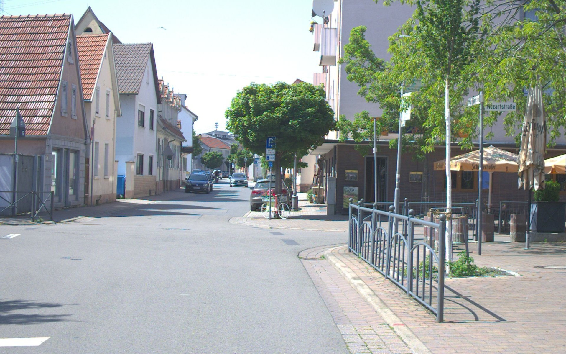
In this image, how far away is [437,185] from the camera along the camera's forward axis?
34.4m

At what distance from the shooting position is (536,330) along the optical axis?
9284 millimetres

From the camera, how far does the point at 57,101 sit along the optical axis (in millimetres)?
37453

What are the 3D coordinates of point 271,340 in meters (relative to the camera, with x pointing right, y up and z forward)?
(-0.08, -1.45, 8.83)

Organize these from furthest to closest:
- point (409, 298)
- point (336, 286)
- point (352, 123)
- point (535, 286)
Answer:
point (352, 123) → point (336, 286) → point (535, 286) → point (409, 298)

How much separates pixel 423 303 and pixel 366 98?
93.7 feet

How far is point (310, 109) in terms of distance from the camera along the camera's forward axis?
36.3 m

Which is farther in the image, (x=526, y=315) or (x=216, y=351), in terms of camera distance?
(x=526, y=315)

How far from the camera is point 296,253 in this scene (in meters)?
20.1

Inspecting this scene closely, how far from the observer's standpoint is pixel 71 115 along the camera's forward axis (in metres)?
38.7

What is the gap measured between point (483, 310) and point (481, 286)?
228cm

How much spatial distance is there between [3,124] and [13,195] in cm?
565

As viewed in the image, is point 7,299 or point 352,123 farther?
point 352,123

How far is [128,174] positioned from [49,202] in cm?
1939

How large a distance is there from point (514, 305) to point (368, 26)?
29.3m

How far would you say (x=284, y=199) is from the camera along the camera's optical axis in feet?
122

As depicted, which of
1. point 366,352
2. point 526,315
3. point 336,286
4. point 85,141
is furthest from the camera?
point 85,141

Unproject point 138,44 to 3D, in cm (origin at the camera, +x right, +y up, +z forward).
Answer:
(-864, 769, 6095)

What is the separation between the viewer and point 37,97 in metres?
37.9

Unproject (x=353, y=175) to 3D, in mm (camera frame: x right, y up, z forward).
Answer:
(2829, -87, 39400)

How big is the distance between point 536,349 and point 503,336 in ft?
1.89

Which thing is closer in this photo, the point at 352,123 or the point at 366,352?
the point at 366,352

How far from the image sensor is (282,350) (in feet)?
27.7
